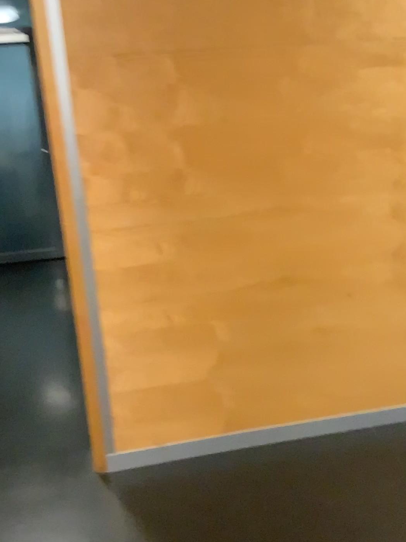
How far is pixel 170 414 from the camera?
8.14 ft

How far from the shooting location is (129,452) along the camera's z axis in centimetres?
248

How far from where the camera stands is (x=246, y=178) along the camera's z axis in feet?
7.50

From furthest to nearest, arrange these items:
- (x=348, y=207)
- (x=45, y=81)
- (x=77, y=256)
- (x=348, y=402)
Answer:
(x=348, y=402), (x=348, y=207), (x=77, y=256), (x=45, y=81)

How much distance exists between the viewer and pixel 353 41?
2223 mm

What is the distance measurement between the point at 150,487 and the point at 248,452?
0.42 metres

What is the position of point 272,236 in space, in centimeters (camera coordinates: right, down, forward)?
(27, -13, 237)

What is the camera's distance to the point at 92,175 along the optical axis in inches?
85.6

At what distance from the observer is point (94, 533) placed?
2.09 metres

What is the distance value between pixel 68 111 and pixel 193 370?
1.08 metres

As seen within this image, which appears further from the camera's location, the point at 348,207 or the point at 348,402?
the point at 348,402

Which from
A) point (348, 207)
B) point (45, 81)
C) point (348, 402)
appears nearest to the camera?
point (45, 81)

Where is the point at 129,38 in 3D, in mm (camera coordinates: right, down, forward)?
(-245, -780, 2076)

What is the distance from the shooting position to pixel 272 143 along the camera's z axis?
2268 mm

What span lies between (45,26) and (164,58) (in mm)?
400

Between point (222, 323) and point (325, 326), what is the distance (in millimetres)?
426

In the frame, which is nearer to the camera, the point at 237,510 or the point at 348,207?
the point at 237,510

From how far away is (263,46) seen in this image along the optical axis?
2.17m

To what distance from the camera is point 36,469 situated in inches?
97.6

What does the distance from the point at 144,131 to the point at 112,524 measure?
136cm

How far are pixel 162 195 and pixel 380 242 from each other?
0.90m

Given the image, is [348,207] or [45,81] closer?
[45,81]

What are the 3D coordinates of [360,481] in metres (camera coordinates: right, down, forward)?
(0.57, 0.76, 2.25)
